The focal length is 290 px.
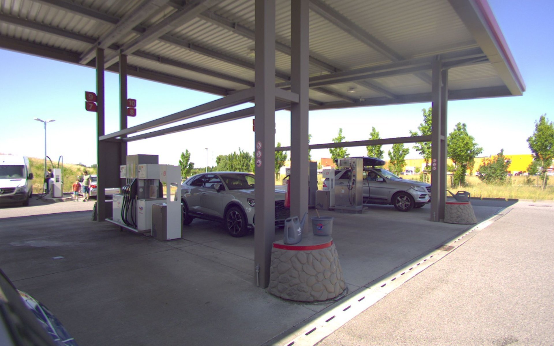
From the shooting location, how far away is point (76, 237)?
7.06 meters

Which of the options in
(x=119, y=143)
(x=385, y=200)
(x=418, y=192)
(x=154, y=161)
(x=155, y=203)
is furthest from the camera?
(x=385, y=200)

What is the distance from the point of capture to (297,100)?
402 cm

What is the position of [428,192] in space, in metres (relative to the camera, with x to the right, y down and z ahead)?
(5.79, 0.74, 10.72)

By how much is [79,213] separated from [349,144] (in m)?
11.2

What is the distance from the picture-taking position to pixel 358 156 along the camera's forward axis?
507 inches

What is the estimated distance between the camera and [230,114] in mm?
5315

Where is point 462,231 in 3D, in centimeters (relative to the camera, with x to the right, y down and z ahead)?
(481, 145, 728)

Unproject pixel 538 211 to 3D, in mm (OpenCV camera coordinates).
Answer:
(9845, 1429, 10646)

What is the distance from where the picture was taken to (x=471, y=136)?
87.6ft

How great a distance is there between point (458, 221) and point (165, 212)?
785 cm

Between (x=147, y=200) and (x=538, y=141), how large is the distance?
28.4 metres

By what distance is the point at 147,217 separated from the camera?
689 centimetres

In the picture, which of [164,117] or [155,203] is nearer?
[164,117]

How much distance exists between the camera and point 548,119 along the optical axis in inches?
863

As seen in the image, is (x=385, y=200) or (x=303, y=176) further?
(x=385, y=200)

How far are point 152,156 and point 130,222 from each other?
6.07 ft

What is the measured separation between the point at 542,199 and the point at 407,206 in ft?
28.4

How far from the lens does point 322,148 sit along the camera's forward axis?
41.0 feet

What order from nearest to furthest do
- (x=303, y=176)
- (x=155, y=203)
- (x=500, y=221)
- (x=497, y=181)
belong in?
1. (x=303, y=176)
2. (x=155, y=203)
3. (x=500, y=221)
4. (x=497, y=181)

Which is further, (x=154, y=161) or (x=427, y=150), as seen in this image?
(x=427, y=150)

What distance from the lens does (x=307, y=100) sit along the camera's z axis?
4.13 m

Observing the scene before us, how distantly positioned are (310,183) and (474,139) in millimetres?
29113
